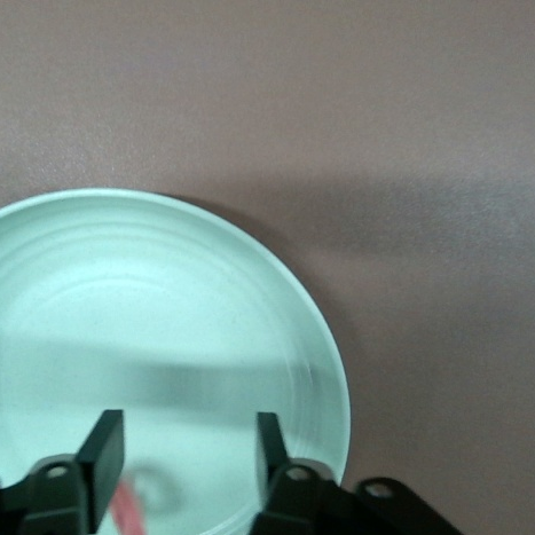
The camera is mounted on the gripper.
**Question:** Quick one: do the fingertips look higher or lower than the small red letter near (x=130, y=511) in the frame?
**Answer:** higher

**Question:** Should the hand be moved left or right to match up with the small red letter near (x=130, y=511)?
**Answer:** left

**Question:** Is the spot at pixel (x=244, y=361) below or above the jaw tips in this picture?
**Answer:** above

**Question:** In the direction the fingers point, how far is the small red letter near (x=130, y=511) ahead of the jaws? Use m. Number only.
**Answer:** 0.048

